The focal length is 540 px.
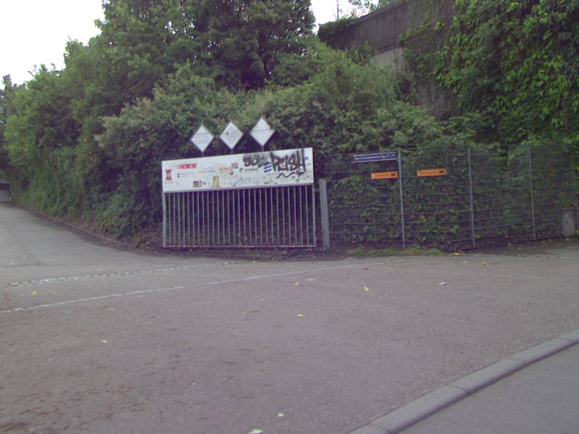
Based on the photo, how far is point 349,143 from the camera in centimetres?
1351

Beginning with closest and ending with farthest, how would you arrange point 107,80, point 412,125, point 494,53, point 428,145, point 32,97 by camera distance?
point 428,145, point 412,125, point 494,53, point 107,80, point 32,97

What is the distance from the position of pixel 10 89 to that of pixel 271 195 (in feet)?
147

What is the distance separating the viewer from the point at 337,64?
14.9 m

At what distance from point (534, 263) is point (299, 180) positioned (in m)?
5.42

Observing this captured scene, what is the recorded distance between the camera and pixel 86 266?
39.6 feet

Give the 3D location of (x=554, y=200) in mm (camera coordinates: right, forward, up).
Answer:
(6373, 14639, 427)

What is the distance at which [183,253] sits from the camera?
1478 cm

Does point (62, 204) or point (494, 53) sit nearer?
point (494, 53)

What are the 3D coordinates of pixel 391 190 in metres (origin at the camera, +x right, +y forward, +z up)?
(2.34, 13.44, 0.63)

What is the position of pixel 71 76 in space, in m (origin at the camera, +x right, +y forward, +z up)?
(-11.21, 26.33, 6.94)

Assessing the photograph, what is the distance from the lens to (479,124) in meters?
16.9

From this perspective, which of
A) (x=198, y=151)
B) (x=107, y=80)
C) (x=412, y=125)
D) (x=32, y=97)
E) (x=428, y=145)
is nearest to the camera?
(x=428, y=145)

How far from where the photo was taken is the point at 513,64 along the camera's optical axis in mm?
16338

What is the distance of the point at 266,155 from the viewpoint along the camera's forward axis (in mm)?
14010

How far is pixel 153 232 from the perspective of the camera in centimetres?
1638

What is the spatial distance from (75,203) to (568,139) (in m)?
19.5

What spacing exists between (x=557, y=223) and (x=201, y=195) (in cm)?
915

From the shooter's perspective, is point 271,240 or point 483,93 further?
point 483,93

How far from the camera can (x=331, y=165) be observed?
1406cm

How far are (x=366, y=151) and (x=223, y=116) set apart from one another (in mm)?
4780

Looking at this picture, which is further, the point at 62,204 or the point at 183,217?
the point at 62,204

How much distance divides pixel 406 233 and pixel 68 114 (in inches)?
752
